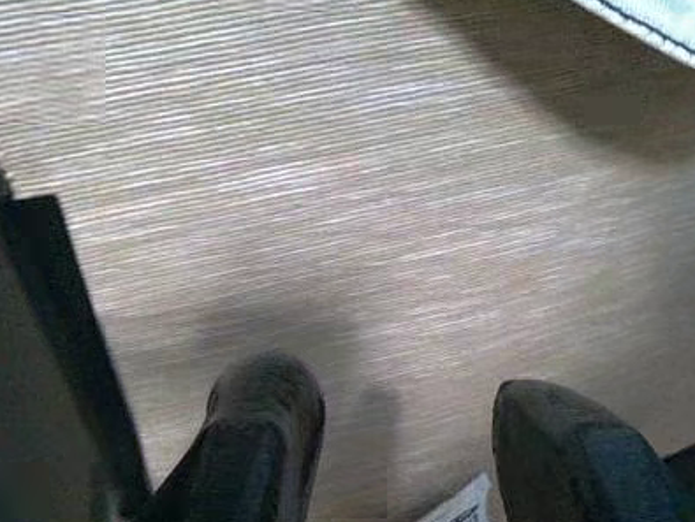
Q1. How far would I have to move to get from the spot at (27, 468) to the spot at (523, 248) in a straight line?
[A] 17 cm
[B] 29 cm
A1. A

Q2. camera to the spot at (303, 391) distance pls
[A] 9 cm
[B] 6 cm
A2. A

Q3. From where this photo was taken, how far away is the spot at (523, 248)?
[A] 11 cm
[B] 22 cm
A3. B

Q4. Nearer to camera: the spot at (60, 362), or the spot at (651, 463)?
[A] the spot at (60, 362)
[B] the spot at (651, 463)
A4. B

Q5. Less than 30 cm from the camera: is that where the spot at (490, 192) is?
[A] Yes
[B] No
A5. A

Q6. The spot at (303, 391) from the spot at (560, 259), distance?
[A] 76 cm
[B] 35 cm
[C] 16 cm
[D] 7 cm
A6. C

